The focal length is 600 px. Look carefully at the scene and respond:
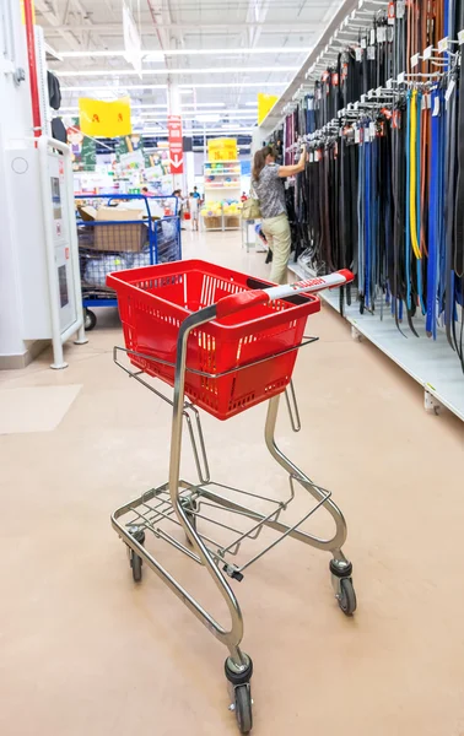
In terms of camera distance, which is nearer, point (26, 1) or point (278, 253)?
point (26, 1)

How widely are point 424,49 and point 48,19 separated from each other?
40.1 ft

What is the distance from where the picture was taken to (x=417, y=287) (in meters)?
3.72

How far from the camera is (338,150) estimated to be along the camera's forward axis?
5.06 m

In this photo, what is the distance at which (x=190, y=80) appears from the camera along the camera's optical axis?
21.0m

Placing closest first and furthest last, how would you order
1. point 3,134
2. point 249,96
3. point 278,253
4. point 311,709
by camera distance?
point 311,709
point 3,134
point 278,253
point 249,96

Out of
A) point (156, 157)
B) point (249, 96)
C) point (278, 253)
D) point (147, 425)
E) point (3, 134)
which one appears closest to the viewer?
point (147, 425)

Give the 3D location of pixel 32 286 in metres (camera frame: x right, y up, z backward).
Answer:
(-1.49, 0.61, -4.47)

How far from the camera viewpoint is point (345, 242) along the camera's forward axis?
5.02 metres

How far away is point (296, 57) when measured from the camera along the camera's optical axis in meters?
18.4

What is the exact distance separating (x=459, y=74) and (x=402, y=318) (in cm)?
212

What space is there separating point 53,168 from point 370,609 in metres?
3.88

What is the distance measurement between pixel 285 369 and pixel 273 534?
0.81m

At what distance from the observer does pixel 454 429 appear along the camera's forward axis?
10.2ft

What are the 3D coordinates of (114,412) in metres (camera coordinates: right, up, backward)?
(-0.69, -0.27, -3.56)

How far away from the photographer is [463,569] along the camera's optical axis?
6.59 feet

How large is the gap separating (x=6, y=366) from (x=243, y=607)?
3.25 metres

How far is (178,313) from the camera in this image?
1601mm

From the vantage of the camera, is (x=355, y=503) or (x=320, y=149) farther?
(x=320, y=149)

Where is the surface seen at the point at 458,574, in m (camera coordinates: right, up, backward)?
(0.75, -0.68, -1.98)

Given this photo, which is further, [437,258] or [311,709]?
[437,258]

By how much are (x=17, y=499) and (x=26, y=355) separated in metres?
2.24

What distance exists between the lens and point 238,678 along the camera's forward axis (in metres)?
1.46
